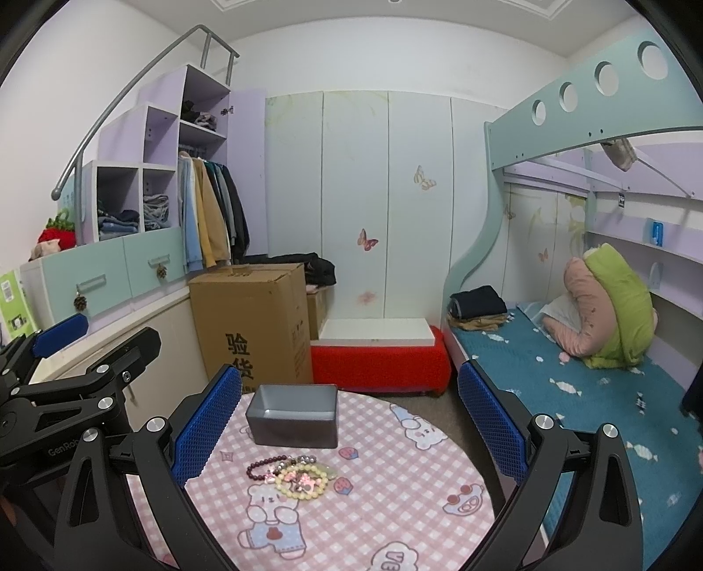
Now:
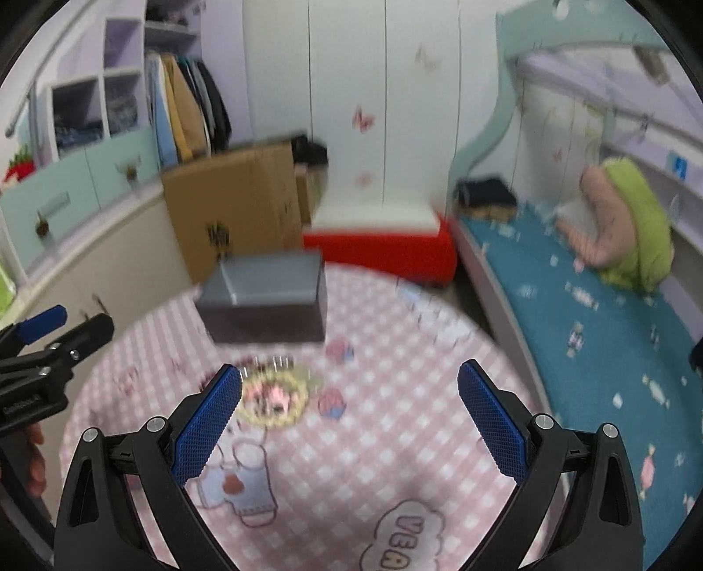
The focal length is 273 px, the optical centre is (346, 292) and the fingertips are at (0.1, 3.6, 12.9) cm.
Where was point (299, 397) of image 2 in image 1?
[321, 481]
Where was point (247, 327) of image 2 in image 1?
[281, 435]
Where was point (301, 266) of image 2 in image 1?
[322, 394]
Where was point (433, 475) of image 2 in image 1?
[411, 527]
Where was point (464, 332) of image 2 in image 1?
[436, 440]
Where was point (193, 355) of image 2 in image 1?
[238, 449]
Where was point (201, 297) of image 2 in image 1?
[247, 410]
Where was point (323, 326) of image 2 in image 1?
[337, 437]
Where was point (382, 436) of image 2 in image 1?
[377, 505]
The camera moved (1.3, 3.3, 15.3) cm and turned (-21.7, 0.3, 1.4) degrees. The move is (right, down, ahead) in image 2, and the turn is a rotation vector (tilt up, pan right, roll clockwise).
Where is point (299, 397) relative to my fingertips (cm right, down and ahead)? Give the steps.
Same point in image 1: (321, 481)
Lens distortion: too large to triangulate
Estimated depth ≈ 25.7 cm
Right of the camera ≈ -4.7 cm
Down from the camera ≈ 10.5 cm
From the fingertips = (right, down, depth) - fingertips = (-4.7, 10.5, 25.7) - (0.1, 3.6, 12.9) = (-4.8, 6.9, 12.8) cm
Would the fingertips close on that exact spot? no
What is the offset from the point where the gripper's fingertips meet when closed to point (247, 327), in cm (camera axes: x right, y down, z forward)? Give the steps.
Same point in image 1: (281, 435)
Lens distortion: large, but it has little effect on this depth
With the camera's turn undone = (281, 435) rotated by (21.7, -0.3, -1.4) degrees = (289, 322)
Shift in x = 289 - 247 = 42 px
Pixels from centre = 289 - 346 = -57 px
Depth = (focal length * move right - pixels from centre * move ahead) / shift = (273 * 1.3 - (-57) * 15.3) / 42 = (354.9 - (-872.1)) / 42 = 1227 / 42 = 29.2 cm
Right of the camera ≈ -11.3 cm
Down from the camera ≈ 3.9 cm
From the fingertips = (right, down, depth) - fingertips = (-11.3, 3.9, 29.2) - (0.1, 3.6, 12.9) = (-11.4, 0.3, 16.3) cm
Would the fingertips close on that exact spot? no
